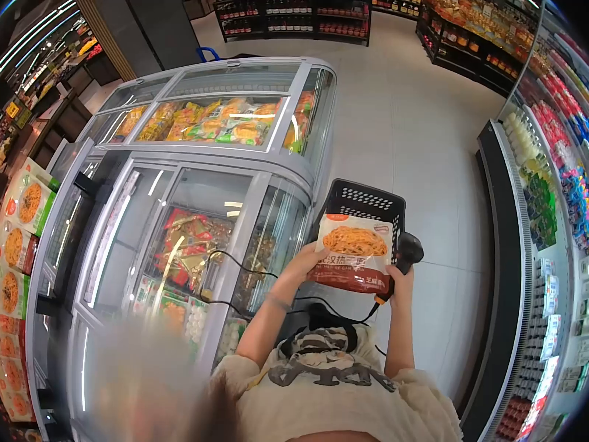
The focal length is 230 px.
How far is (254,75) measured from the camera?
1.26 meters

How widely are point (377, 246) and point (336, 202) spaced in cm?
78.7

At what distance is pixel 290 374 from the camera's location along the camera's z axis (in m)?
0.26

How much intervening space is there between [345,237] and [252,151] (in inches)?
16.97

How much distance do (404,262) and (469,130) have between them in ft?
6.92

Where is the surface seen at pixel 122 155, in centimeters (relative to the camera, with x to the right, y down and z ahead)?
(-80.1, -31.2, 80.2)

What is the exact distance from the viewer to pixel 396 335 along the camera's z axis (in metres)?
0.38

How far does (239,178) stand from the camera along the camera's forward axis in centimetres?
71.0

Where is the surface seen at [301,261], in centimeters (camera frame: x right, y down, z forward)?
(1.5, 8.2, 45.3)

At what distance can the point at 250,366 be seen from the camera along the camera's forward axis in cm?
32.9

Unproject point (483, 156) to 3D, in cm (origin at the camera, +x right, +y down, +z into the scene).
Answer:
(171.9, -58.1, 144.7)

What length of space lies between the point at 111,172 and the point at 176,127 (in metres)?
0.63

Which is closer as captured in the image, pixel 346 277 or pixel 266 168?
pixel 346 277

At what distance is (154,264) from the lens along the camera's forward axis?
1.02 m

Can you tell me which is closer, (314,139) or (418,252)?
(418,252)

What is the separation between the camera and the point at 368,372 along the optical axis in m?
0.26

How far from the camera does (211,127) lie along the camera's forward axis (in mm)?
1112

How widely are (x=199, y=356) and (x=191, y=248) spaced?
638 millimetres

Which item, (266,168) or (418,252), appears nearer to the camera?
(418,252)

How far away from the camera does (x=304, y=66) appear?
90.6 centimetres

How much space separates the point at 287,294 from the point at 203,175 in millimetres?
551
